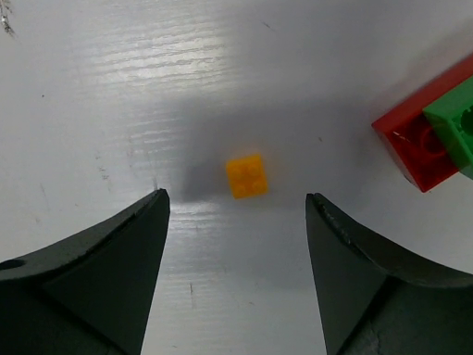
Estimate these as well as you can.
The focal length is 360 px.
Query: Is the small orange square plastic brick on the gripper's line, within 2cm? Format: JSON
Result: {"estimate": true}
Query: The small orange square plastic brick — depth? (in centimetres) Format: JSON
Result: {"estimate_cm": 16.4}
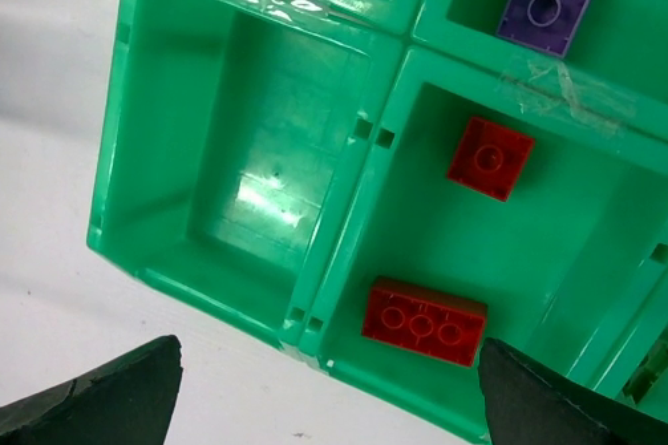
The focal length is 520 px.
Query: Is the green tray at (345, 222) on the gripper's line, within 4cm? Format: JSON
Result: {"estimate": true}
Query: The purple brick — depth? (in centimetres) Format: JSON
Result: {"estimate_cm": 21.7}
